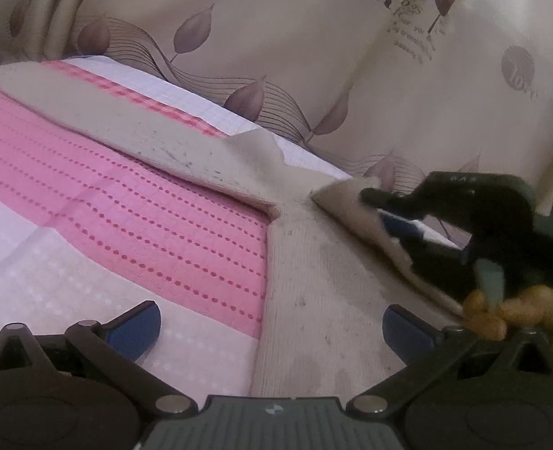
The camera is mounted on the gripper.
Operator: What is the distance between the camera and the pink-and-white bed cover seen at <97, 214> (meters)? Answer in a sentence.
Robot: Relative to the camera, the pink-and-white bed cover seen at <97, 214> sits at a depth of 0.191 meters.
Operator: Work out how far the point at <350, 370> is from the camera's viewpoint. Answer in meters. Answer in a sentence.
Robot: From the viewpoint of this photo, the point at <350, 370> is 0.188 meters away.
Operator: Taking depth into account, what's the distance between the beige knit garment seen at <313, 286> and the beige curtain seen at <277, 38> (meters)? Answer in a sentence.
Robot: The Euclidean distance from the beige knit garment seen at <313, 286> to the beige curtain seen at <277, 38> measures 0.402 meters.
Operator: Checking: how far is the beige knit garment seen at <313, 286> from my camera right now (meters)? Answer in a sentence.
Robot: The z-distance from the camera to the beige knit garment seen at <313, 286> is 0.241 meters.
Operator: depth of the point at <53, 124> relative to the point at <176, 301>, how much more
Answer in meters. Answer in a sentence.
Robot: The camera's distance to the point at <53, 124> is greater than its distance to the point at <176, 301> by 0.069 meters.
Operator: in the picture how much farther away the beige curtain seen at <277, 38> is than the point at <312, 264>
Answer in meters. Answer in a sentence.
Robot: With the point at <312, 264> set to zero depth, the beige curtain seen at <277, 38> sits at 0.203 meters.
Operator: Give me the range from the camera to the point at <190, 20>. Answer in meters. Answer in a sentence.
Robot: Measured from the camera, the point at <190, 20> is 0.461 meters away.
